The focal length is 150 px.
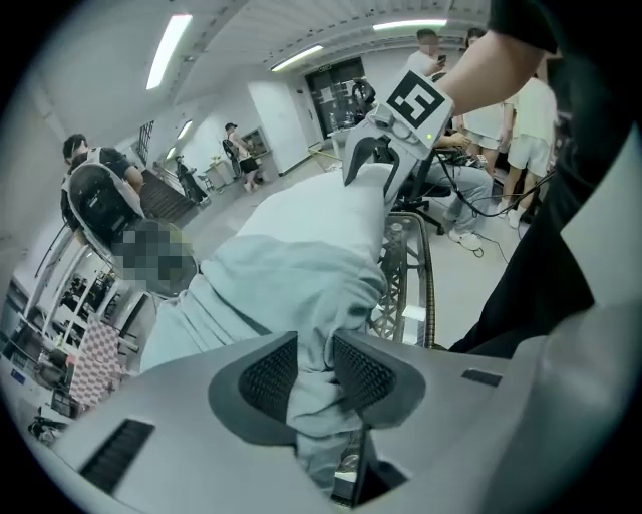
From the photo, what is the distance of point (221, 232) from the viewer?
2.291 m

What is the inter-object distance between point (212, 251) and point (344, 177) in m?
2.352

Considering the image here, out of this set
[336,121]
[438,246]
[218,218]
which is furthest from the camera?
[218,218]

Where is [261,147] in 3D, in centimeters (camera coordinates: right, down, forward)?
(-134.1, -261.4, 300.3)

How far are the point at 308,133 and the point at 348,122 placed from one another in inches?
113.54

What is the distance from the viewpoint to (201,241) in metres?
2.333

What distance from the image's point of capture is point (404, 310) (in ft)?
0.818

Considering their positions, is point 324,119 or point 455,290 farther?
point 324,119

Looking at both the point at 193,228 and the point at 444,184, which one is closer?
the point at 444,184

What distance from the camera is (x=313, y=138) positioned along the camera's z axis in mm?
4083

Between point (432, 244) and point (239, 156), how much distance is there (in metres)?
3.679

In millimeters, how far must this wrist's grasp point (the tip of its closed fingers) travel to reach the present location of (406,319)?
208

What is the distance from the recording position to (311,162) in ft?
12.164

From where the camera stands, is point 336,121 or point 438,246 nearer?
point 438,246

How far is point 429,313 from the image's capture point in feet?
0.728

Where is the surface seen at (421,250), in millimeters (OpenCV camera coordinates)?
(247, -15, 317)

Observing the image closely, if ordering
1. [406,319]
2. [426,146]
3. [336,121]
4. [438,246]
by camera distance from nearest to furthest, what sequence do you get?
[426,146], [406,319], [438,246], [336,121]

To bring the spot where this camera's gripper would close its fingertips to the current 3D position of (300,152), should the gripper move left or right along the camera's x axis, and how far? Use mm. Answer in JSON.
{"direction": "left", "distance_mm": 500}

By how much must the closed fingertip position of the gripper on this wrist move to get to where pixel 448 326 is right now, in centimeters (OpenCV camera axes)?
(76.2, 35.8, 56.4)

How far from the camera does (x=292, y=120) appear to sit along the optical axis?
3216mm

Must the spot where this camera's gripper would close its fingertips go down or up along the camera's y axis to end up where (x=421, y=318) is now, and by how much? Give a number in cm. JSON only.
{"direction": "down", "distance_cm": 5.9}

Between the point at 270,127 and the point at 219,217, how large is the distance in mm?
2362

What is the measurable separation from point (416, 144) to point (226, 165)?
5.238 metres

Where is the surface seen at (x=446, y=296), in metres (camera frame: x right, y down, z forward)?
(0.837, 0.259, 0.787)

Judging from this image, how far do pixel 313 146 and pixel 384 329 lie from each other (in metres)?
5.371

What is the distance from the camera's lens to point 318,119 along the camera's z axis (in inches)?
158.33

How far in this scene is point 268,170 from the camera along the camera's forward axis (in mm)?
3260
